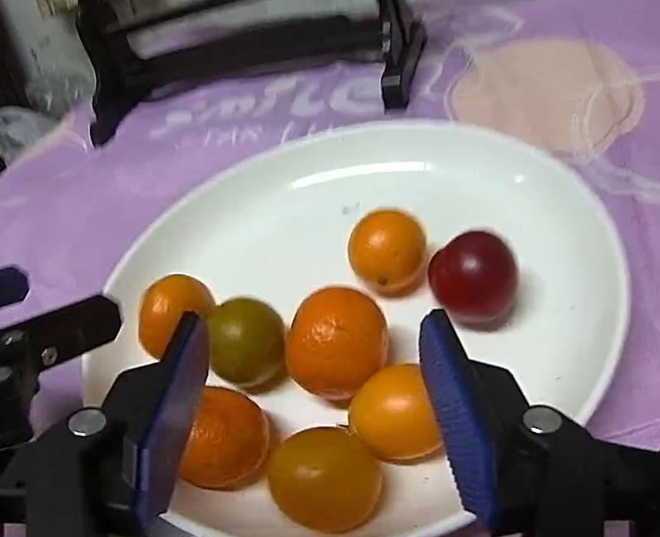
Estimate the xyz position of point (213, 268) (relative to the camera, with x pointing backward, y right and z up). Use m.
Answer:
(-0.299, -0.069, -0.001)

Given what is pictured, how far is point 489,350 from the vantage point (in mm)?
211

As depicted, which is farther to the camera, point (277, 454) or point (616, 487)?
point (277, 454)

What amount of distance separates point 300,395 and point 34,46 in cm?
162.0

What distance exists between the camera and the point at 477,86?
370 mm

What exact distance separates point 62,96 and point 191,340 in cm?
159.7

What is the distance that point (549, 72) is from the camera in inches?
13.62

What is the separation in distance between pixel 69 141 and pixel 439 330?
1.845 feet

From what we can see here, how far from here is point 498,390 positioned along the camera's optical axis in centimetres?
9.1

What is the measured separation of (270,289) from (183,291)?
6.1cm

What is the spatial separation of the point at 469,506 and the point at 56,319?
13.8cm

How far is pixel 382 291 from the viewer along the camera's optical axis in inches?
10.03

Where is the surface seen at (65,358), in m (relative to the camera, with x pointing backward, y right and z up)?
(-0.151, -0.086, -0.032)

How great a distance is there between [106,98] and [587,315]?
53.9cm

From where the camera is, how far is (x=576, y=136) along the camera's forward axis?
11.65 inches

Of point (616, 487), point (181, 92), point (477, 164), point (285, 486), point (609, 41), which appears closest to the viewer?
point (616, 487)

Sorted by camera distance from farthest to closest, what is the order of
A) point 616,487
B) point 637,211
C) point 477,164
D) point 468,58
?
point 468,58 → point 477,164 → point 637,211 → point 616,487

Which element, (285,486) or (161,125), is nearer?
(285,486)

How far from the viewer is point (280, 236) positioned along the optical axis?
1.009 feet

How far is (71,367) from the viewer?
275mm

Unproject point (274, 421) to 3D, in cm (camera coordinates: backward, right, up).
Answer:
(-21.5, -2.4, -6.7)

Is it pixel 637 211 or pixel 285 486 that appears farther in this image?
pixel 637 211

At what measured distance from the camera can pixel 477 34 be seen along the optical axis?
43.8 centimetres
